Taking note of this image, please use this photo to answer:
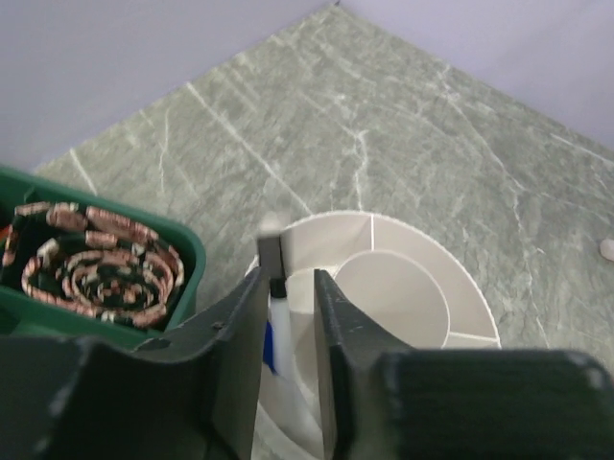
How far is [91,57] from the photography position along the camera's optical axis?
0.32 metres

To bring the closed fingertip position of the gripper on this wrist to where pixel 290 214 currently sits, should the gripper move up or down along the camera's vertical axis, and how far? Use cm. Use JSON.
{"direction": "up", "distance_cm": 3.5}

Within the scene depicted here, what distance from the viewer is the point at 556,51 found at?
505 mm

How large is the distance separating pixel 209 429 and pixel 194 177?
31.3 cm

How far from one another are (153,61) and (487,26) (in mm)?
460

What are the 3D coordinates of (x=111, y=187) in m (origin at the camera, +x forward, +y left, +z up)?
(0.331, 0.172, 0.040)

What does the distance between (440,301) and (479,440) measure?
0.17 meters

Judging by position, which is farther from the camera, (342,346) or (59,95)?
(59,95)

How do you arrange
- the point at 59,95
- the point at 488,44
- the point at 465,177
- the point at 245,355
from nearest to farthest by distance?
the point at 245,355
the point at 59,95
the point at 465,177
the point at 488,44

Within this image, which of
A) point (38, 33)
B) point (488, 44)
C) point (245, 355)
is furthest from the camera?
point (488, 44)

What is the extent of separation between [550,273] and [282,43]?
0.43 metres

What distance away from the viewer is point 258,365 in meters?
0.13

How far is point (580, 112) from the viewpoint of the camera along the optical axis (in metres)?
0.52

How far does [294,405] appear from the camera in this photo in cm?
19.2

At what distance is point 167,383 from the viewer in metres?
0.05

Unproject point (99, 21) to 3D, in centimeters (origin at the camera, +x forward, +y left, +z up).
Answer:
(30.5, 16.9, 17.3)

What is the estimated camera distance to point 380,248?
26.1 centimetres

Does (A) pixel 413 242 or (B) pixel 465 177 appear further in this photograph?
(B) pixel 465 177

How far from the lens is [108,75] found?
34.1 cm

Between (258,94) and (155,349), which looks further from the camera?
(258,94)

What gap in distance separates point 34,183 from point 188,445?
0.736ft

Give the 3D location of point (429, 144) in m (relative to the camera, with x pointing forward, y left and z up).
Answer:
(0.450, -0.148, 0.106)

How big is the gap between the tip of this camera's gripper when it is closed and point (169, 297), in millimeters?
101

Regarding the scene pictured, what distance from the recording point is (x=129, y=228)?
0.747 ft

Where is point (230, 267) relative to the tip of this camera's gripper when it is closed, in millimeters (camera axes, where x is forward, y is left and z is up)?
(161, 56, -12)

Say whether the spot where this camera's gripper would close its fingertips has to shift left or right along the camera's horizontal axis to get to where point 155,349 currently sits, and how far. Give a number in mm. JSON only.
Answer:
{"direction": "left", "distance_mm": 22}

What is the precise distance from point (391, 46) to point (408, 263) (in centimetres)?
47.8
